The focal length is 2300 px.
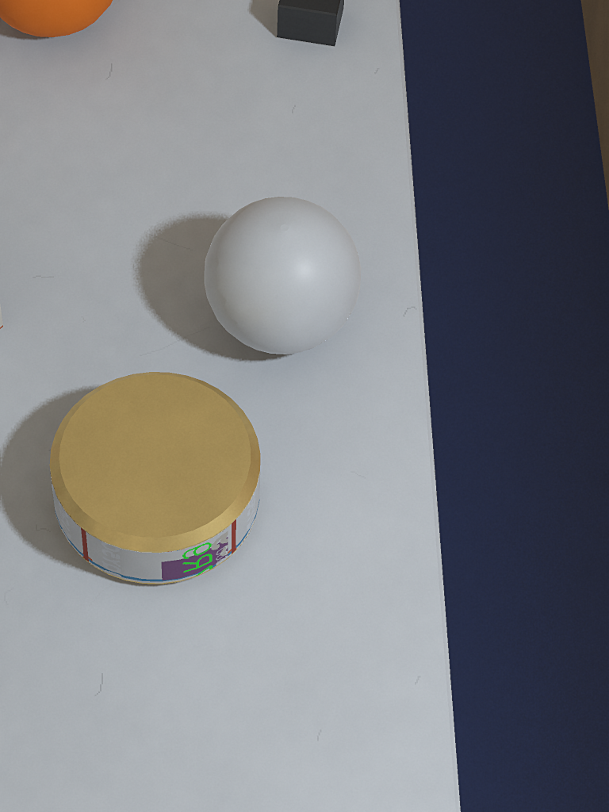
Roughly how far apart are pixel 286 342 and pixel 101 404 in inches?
3.26

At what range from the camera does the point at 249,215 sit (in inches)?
37.67

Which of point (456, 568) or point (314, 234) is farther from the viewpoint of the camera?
point (456, 568)

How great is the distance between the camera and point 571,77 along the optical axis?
2169mm

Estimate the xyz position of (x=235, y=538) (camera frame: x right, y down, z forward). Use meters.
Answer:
(-0.028, 0.053, 0.926)

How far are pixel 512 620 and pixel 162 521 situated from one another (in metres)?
0.98

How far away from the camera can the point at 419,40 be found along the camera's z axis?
2188 mm

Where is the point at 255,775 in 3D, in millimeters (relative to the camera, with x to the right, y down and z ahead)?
(-19, 143, 887)

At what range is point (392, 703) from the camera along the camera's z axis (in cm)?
90.6

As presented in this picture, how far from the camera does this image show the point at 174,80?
107.6 cm

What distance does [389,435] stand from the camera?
3.194 ft

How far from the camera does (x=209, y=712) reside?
90.1 centimetres

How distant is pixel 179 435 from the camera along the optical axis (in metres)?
0.93

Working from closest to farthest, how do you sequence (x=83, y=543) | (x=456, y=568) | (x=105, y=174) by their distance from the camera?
(x=83, y=543) < (x=105, y=174) < (x=456, y=568)

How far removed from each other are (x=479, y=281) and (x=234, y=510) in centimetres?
114.8

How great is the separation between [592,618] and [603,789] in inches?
5.83

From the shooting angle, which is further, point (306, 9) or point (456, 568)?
point (456, 568)
